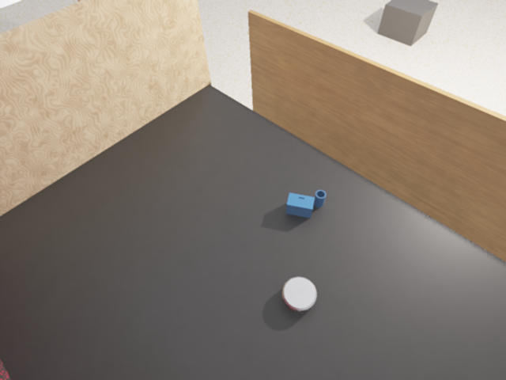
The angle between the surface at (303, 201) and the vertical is 88°.
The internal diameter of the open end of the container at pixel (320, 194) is 1 inch.
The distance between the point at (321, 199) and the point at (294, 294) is 12 inches.
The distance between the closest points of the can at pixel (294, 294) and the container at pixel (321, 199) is 9 inches.
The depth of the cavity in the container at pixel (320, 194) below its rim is 2 inches.
